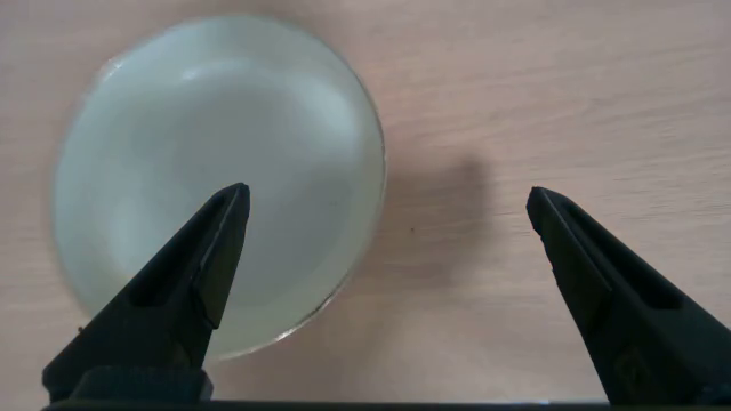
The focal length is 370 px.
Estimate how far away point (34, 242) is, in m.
0.175
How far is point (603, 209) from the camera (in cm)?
15.1
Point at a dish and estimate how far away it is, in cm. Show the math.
Location: (217, 170)
Opposite edges: (71, 128), (371, 234)
Apparent size = sqrt((371 - 71)**2 + (234 - 128)**2) = 318 px
Physical size ~ 14.6 cm
Depth = focal length * physical size / apparent size = 370 * 14.6 / 318 = 17.0 cm
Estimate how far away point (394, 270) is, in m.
0.154
